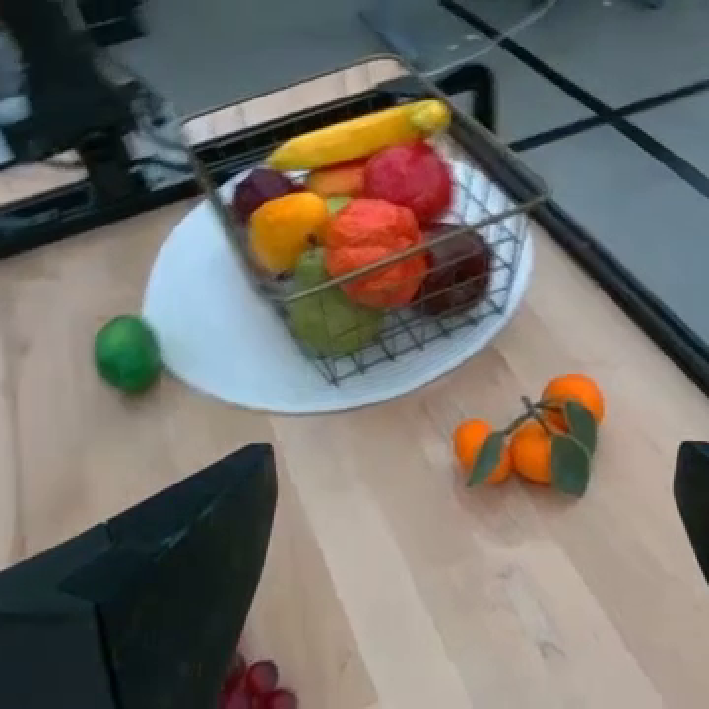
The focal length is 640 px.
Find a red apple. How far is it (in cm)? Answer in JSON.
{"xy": [406, 170], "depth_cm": 52.0}
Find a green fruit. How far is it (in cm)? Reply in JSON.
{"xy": [127, 351], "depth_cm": 49.7}
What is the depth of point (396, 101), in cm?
76.6
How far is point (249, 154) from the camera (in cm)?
72.7
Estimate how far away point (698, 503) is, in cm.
9.9
